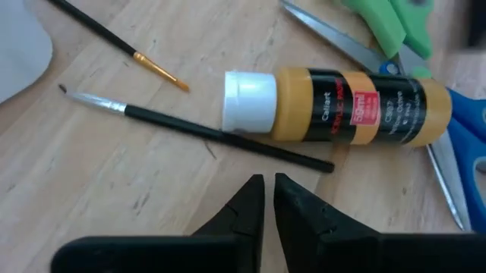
### Measure the width of the white cap from the image.
2.2 cm

### The white cap at x=250, y=87 is how far from the scissors at x=458, y=151?
11.1 cm

